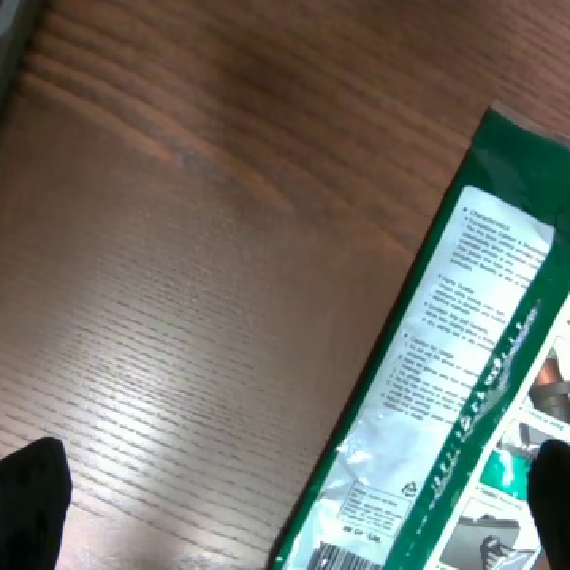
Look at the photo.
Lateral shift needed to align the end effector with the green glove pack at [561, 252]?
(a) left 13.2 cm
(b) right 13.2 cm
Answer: b
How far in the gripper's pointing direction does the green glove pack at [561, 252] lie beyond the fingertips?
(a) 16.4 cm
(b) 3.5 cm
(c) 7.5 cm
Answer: a
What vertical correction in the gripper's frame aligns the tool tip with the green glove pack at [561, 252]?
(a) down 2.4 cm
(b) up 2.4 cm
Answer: a
